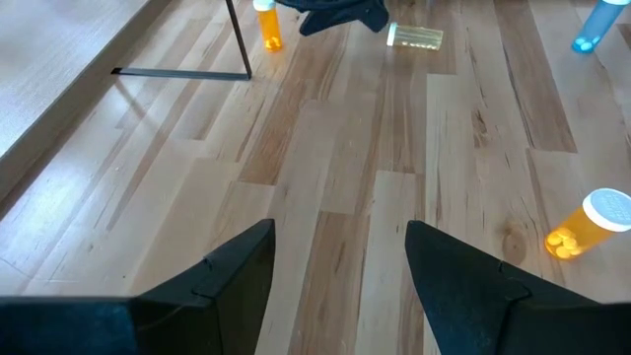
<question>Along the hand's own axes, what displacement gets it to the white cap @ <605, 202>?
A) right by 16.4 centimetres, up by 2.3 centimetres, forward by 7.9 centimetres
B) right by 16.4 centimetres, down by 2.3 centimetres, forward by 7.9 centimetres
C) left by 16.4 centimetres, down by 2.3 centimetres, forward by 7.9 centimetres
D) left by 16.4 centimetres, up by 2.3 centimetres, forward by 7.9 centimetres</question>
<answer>B</answer>
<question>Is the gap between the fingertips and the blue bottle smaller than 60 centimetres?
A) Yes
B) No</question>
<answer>A</answer>
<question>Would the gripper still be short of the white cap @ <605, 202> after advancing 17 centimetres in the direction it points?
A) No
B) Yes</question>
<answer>A</answer>
